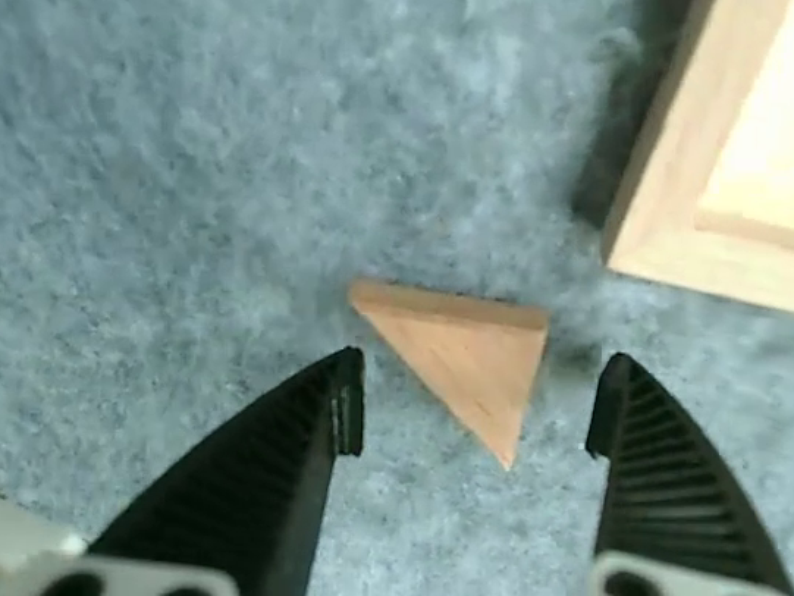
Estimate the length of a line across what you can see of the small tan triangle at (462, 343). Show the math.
Physical span ≈ 2.1 cm
Edge pixels: (423, 381), (506, 302)
Span in the image = √((506 - 423)² + (381 - 302)²) = 115 px
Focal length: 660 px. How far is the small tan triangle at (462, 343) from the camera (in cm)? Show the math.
Depth = focal length · physical span / span in the image = 660 · 2.1 / 115 = 12.1 cm
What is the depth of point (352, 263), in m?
0.121
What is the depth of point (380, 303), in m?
0.117
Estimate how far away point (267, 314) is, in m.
0.129
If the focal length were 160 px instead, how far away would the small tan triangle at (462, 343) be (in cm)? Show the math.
Depth = focal length · physical span / span in the image = 160 · 2.1 / 115 = 2.9 cm
